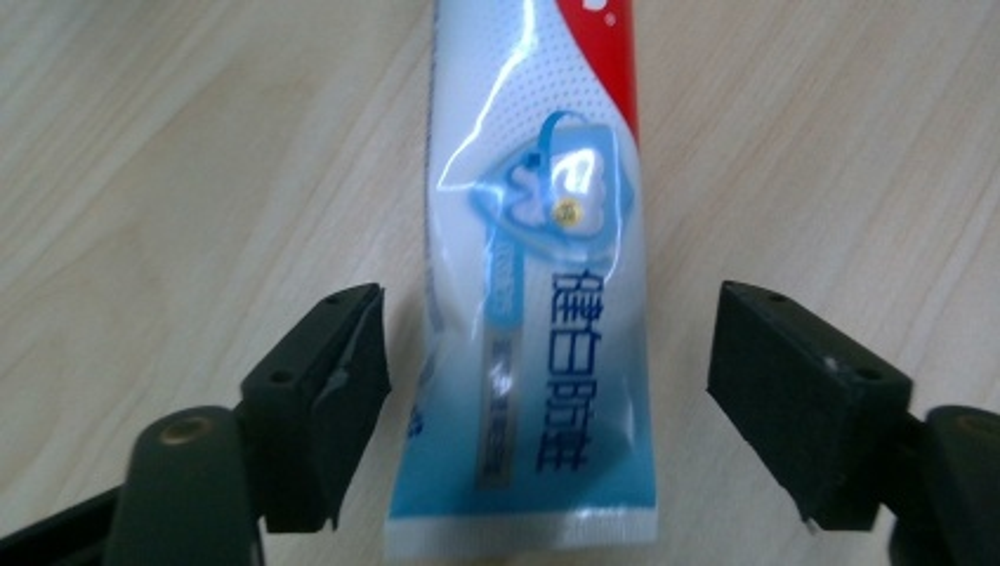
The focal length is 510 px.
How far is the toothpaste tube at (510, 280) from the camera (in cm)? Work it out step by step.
Real span: about 4.3 cm
Endpoints: (428, 280), (645, 280)
Span in the image = 645 - 428 = 217 px
Depth = focal length * real span / span in the image = 510 * 4.3 / 217 = 10.1 cm
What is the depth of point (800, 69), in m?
0.130
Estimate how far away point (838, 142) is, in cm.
12.9
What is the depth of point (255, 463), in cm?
6.7
